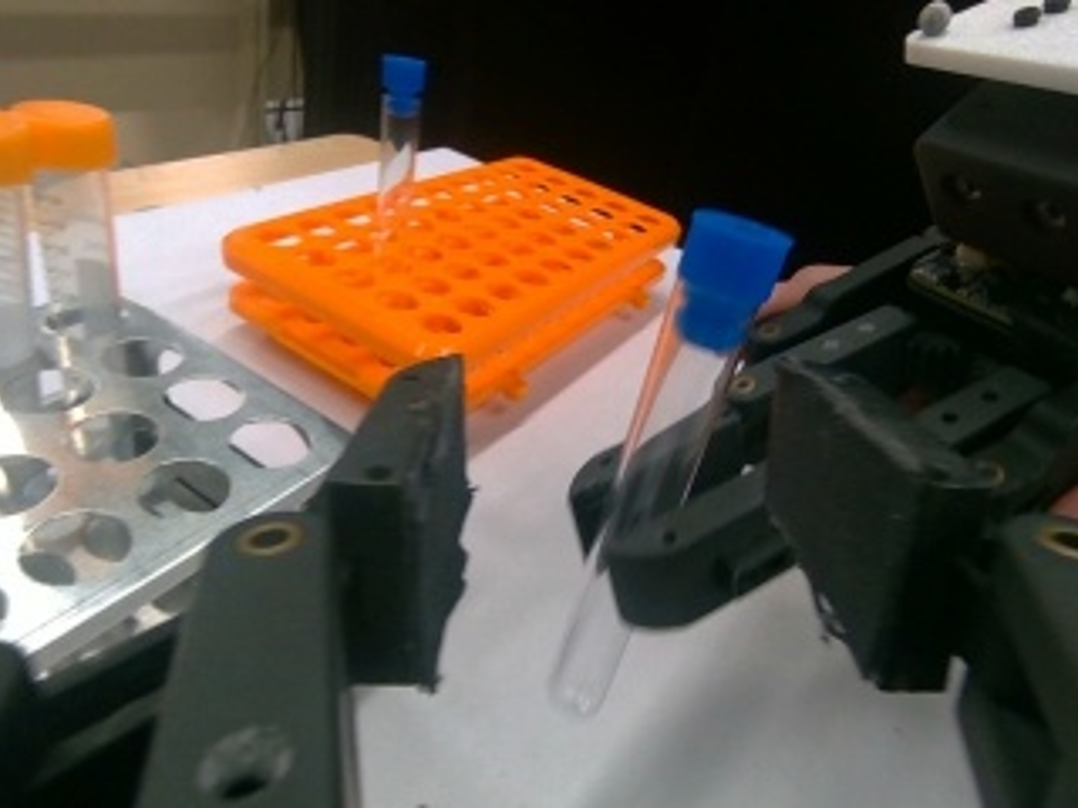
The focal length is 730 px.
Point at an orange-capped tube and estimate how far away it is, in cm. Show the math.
Pixel: (72, 126)
Opposite edges: (60, 102), (99, 335)
Apparent span = √((99 − 60)² + (335 − 102)²) = 236 px
Actual span ≈ 5.7 cm
Distance = focal length × actual span / apparent span = 730 × 5.7 / 236 = 17.6 cm
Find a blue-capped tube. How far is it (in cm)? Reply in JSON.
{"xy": [736, 250], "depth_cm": 11.0}
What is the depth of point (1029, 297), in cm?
14.8
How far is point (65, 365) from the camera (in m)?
0.179
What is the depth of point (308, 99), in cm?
142.9
